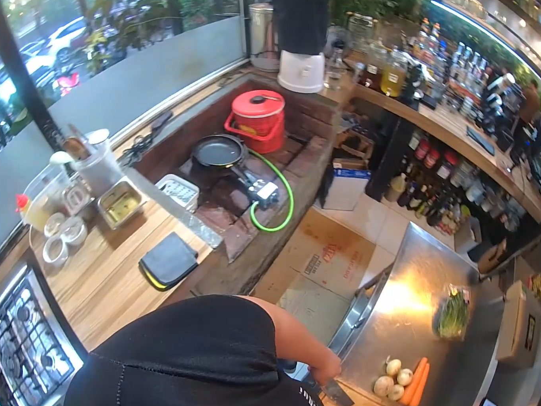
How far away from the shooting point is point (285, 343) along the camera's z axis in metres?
0.395

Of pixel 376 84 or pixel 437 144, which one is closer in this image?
pixel 376 84

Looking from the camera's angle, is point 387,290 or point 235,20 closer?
point 387,290

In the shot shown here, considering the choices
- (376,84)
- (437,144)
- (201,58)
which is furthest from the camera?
(437,144)

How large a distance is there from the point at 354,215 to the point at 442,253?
1.006 metres

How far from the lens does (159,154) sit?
1.050 metres

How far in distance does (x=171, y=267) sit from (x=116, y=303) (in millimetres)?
212

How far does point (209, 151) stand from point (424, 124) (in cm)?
134.8

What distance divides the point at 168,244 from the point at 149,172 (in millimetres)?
556

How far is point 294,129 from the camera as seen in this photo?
4.887 ft

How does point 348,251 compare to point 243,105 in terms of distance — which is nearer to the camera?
point 243,105

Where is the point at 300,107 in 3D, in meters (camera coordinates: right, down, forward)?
(0.184, -0.552, 1.347)

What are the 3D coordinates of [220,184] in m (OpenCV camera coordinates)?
(-0.246, -0.094, 1.187)

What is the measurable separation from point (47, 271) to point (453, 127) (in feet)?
7.580

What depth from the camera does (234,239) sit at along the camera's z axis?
998mm

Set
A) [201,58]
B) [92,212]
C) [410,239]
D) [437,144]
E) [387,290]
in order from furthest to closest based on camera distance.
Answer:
[437,144], [201,58], [410,239], [387,290], [92,212]

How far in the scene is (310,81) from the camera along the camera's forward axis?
118.1cm

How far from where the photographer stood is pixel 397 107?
1295 mm

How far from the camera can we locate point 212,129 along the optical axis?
3.970 ft

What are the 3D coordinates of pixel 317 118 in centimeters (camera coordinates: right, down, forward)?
(27.2, -46.5, 128.8)

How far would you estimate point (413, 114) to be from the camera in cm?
128.6

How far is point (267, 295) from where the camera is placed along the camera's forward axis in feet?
4.847

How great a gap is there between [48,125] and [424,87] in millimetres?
2157
